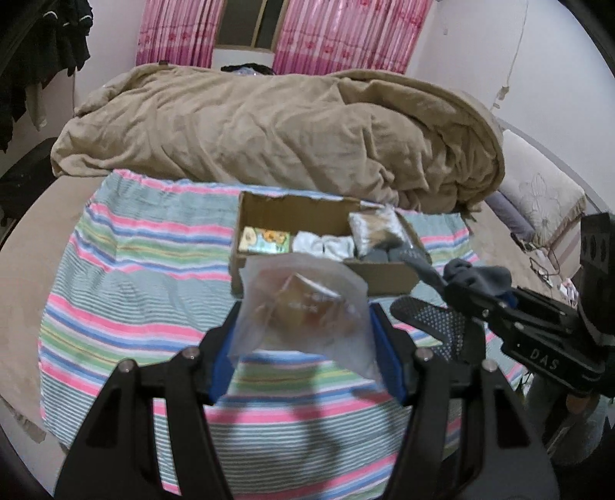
Input: what depth is the spot at (x=325, y=216) at
[inches] Return JSON.
Output: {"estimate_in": 13.9}
Input: Can you tell how far the spot at (x=342, y=406) is from the camera? [inches] Return JSON.
Output: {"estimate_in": 7.6}
Input: Where along the depth axis is the spot at (x=255, y=129), counting from the camera? [inches] Return JSON.
Output: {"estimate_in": 16.4}
Input: In this picture, how far from the camera is the spot at (x=272, y=335)? [inches] Return JSON.
Output: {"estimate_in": 3.7}
Input: How far away does the spot at (x=114, y=308) sit from the point where this was shot? [inches] Return JSON.
Output: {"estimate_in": 8.0}
Input: What is the distance between the camera and the spot at (x=347, y=313)? [inches] Return JSON.
Output: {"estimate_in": 3.8}
